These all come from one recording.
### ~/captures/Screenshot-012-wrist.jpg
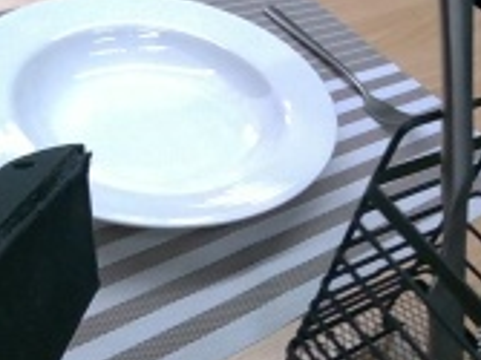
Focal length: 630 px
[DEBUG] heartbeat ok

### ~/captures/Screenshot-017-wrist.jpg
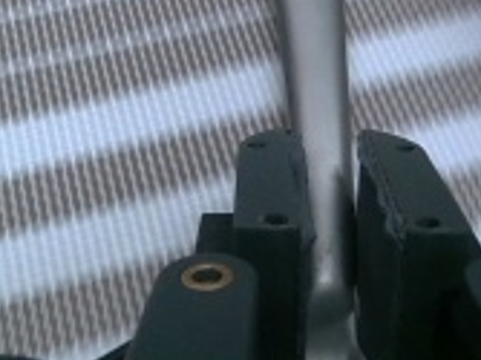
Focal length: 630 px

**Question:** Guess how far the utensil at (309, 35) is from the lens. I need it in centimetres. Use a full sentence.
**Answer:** The camera sees the utensil at (309, 35) at a depth of 11.6 cm.

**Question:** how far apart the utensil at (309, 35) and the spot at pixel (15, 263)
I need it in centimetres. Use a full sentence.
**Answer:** The utensil at (309, 35) and the spot at pixel (15, 263) sit about 6.6 cm from each other.

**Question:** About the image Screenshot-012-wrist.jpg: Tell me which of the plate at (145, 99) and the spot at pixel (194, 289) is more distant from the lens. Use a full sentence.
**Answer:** As for the plate at (145, 99) and the spot at pixel (194, 289), the farther away is the plate at (145, 99).

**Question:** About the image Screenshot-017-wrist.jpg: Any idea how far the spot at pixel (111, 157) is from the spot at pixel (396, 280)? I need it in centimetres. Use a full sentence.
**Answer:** The 3D distance between the spot at pixel (111, 157) and the spot at pixel (396, 280) comes to 6.3 cm.

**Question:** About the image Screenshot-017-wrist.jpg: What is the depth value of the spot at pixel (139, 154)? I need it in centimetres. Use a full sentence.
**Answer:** In camera coordinates, the spot at pixel (139, 154) has a depth of 12.0 cm.

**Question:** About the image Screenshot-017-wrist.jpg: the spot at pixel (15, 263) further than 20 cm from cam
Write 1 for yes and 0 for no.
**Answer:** 0

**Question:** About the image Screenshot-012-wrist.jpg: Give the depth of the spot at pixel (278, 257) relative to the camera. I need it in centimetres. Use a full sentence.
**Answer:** Looking through the camera, the spot at pixel (278, 257) is about 32.9 cm away.

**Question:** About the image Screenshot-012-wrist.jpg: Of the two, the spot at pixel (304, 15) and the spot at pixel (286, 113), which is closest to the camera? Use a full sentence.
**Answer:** Of the spot at pixel (304, 15) and the spot at pixel (286, 113), the camera is closer to the spot at pixel (286, 113).

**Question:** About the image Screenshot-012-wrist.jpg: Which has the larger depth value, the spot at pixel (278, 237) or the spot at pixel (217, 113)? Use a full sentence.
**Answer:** As for the spot at pixel (278, 237) and the spot at pixel (217, 113), the farther away is the spot at pixel (217, 113).

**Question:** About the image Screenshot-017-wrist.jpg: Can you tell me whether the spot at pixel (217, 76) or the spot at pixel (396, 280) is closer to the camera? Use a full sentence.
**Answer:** The spot at pixel (217, 76) and the spot at pixel (396, 280) differ in depth, and the closer of them is the spot at pixel (396, 280).

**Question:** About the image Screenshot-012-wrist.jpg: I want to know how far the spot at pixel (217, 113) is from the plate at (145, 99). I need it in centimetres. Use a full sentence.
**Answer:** Taking depth into account, the spot at pixel (217, 113) and the plate at (145, 99) are 4.5 cm apart.

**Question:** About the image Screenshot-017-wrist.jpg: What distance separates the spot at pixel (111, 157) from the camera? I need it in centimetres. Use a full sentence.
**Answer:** The spot at pixel (111, 157) appears at a camera distance of 11.9 cm.

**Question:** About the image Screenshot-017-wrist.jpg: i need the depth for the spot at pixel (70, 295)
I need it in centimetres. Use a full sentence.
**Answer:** The distance from the camera to the spot at pixel (70, 295) is 10.9 cm.

